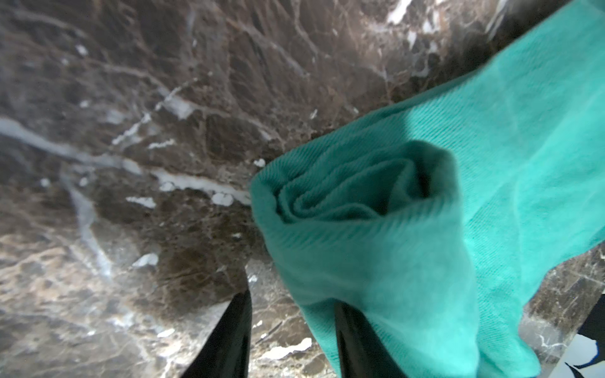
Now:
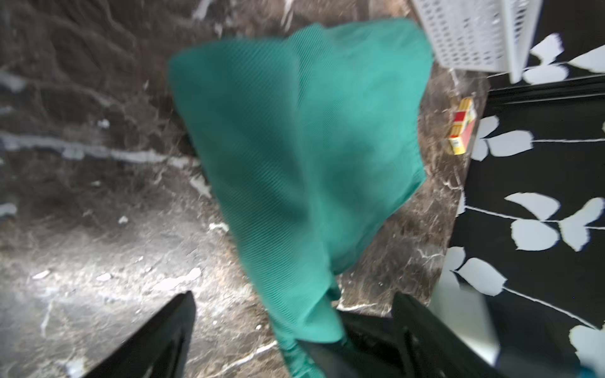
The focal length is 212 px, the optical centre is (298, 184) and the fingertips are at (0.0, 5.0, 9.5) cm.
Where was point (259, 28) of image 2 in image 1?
[459, 36]
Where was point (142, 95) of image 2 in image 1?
[306, 129]
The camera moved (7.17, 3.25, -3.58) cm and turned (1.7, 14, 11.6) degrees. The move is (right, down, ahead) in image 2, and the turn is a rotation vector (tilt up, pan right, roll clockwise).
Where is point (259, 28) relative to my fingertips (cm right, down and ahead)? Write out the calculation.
Same point in image 1: (459, 36)
Lens distortion: small
Without the rotation = (459, 36) rotated by (-1.7, -14, -11.6) degrees = (361, 41)
Disparity in x = 361 - 259 = 102 px
Pixels from centre = 361 - 298 = 63 px
Depth = (focal length × move right - pixels from centre × move ahead) / disparity = (212 × 7.17 - 63 × (-3.58)) / 102 = (1520.04 - (-225.54)) / 102 = 1745.58 / 102 = 17.1 cm
Right of the camera ≈ -3.1 cm
Down from the camera ≈ -11.8 cm
Offset = (right, down, depth) - fingertips = (-3.1, -11.8, 17.1) - (0.0, 5.0, 9.5) = (-3.1, -16.8, 7.6) cm
Would closing now pinch that exact spot? no
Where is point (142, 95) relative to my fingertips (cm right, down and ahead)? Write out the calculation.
Same point in image 1: (306, 129)
Lens distortion: small
Without the rotation = (306, 129) rotated by (-1.7, -14, -11.6) degrees = (243, 139)
Disparity in x = 243 - 142 = 101 px
Pixels from centre = 243 - 298 = -55 px
Depth = (focal length × move right - pixels from centre × move ahead) / disparity = (212 × 7.17 - (-55) × (-3.58)) / 101 = (1520.04 - 196.9) / 101 = 1323.14 / 101 = 13.1 cm
Right of the camera ≈ -9.7 cm
Down from the camera ≈ -5.2 cm
Offset = (right, down, depth) - fingertips = (-9.7, -5.2, 13.1) - (0.0, 5.0, 9.5) = (-9.7, -10.2, 3.6) cm
Would closing now pinch that exact spot? no
